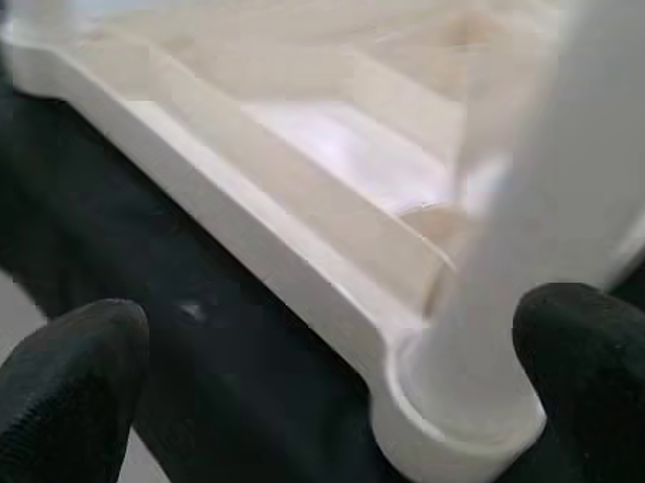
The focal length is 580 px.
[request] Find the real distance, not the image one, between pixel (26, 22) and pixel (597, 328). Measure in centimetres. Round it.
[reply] around 35 cm
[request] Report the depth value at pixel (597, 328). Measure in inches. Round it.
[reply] around 3 in
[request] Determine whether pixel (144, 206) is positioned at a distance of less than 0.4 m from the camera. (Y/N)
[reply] Y
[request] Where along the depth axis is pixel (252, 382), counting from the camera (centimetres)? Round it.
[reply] around 21 cm
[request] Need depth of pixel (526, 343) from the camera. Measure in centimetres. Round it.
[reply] around 10 cm
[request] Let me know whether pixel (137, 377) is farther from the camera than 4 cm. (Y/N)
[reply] Y
